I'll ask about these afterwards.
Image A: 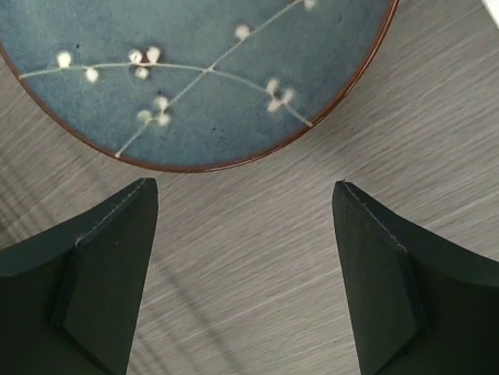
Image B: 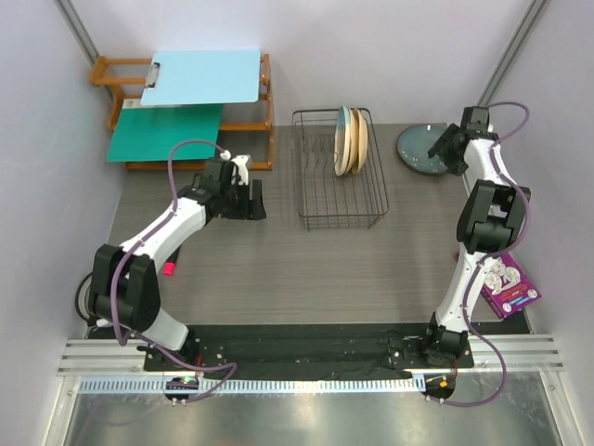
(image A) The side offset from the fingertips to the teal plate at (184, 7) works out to 3.0cm left.
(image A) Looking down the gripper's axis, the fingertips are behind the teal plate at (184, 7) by 9.9cm.
